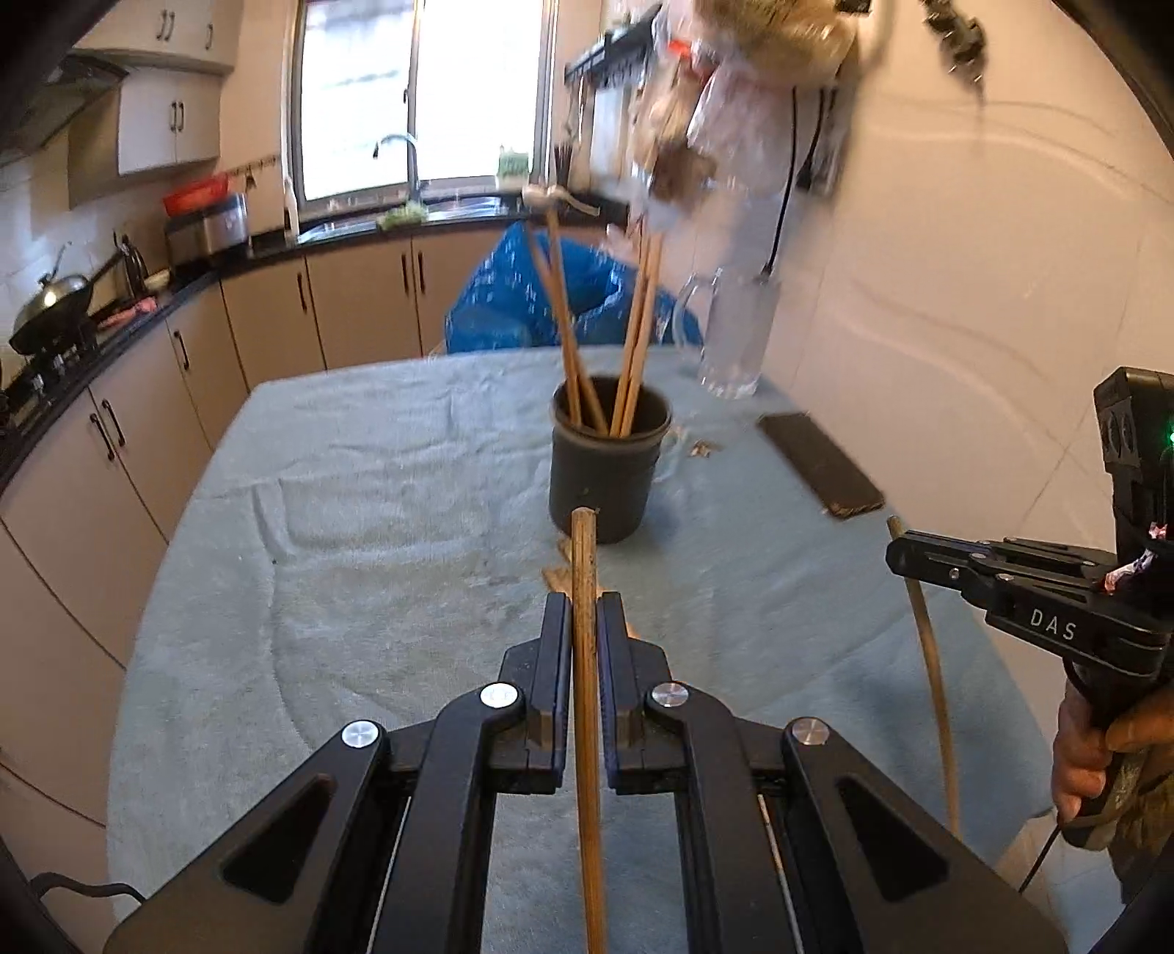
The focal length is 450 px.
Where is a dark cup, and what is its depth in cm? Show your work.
Location: (596, 472)
Edge pixels: (552, 461), (655, 466)
Span in the image = sqrt((655 - 552)^2 + (466 - 461)^2) = 103 px
Actual span ≈ 7.0 cm
Distance = focal length * actual span / span in the image = 450 * 7.0 / 103 = 30.6 cm
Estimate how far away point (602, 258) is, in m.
0.806
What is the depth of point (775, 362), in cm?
73.2
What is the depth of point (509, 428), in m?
0.444
